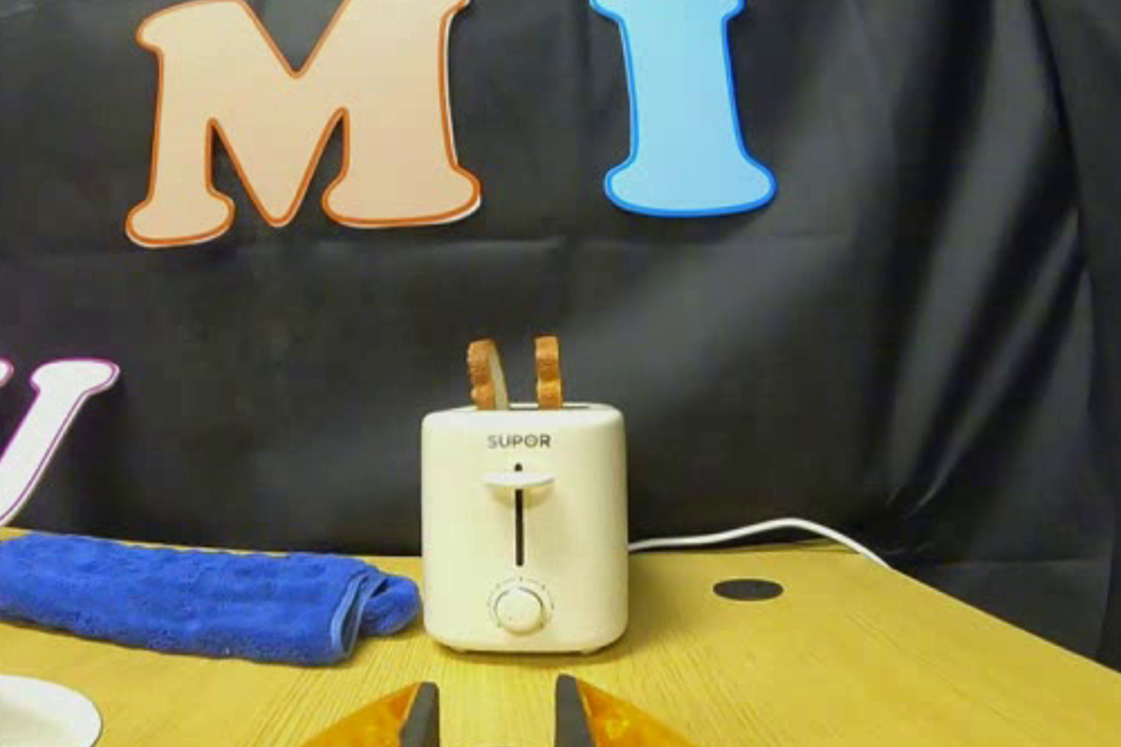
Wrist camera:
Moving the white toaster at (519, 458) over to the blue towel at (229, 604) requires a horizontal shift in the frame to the left.
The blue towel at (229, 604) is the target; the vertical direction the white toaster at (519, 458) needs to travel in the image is down.
